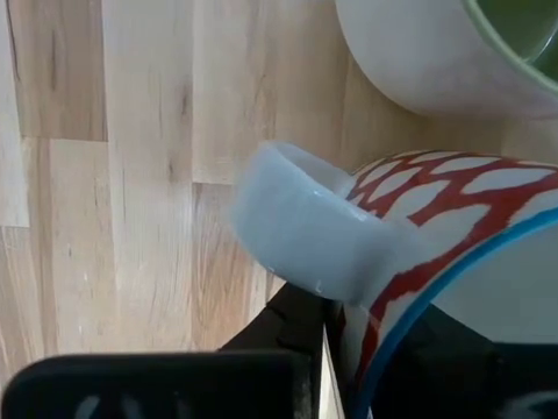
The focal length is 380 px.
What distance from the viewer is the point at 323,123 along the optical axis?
0.206 m

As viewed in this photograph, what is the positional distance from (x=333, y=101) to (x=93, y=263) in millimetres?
163

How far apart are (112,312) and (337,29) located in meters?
0.205

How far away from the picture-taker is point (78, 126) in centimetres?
20.3

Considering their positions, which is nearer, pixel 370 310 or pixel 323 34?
pixel 370 310

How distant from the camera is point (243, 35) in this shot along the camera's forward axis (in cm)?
19.3

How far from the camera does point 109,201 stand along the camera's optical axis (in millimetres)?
214

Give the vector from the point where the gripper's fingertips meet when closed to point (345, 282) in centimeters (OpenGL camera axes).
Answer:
(-0.2, 0.2, 2.0)

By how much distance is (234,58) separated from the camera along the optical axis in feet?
0.644

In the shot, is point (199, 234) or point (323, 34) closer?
point (323, 34)

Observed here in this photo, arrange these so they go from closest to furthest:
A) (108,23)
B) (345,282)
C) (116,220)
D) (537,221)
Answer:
(537,221)
(345,282)
(108,23)
(116,220)

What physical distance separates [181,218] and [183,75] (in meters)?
0.077

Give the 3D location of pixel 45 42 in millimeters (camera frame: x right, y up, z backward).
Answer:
(-115, 82, -193)

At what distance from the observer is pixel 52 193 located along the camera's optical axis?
212 millimetres

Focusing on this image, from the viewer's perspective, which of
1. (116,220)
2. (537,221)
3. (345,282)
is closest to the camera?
(537,221)

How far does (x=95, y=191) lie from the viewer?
0.697 feet

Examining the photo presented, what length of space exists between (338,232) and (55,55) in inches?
7.21

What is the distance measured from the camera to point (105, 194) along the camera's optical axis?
0.213m

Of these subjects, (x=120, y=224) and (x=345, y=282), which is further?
(x=120, y=224)

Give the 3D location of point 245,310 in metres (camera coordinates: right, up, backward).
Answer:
(-0.020, -0.062, -0.234)

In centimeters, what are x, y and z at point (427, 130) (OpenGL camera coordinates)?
(8.4, 4.4, -20.8)

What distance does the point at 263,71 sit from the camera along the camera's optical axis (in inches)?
7.80

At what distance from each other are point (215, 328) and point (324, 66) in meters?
0.166

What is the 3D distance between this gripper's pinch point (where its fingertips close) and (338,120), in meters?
0.119

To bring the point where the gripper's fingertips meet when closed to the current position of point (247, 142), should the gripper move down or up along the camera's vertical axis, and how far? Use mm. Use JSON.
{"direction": "up", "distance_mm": 55}

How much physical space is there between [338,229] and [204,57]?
0.145 m

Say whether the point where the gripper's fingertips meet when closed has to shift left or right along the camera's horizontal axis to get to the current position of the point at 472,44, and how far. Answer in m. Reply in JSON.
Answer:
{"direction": "right", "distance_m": 0.023}
